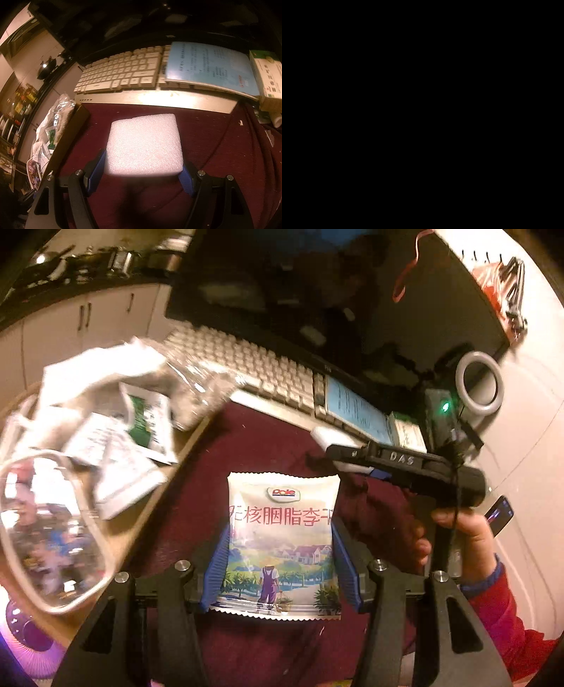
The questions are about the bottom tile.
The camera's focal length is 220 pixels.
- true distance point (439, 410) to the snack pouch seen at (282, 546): 0.225 metres.
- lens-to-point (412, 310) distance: 0.290 metres.
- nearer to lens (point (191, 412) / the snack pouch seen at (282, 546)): The snack pouch seen at (282, 546).
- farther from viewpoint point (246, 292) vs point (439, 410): Point (246, 292).
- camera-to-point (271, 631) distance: 0.134 metres.
